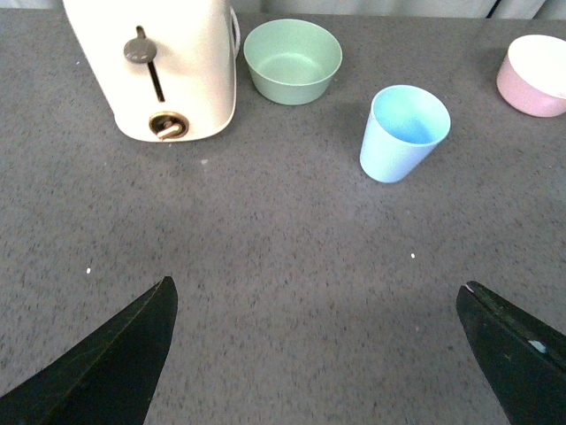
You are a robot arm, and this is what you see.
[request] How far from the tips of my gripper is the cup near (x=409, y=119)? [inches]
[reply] 12.7 inches.
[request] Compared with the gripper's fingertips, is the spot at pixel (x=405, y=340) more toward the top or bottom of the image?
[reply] Bottom.
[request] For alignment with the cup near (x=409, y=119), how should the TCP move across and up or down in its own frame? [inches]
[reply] 5.0 inches right, 1.1 inches down.
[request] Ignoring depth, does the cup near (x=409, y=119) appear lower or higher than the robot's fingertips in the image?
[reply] Higher.
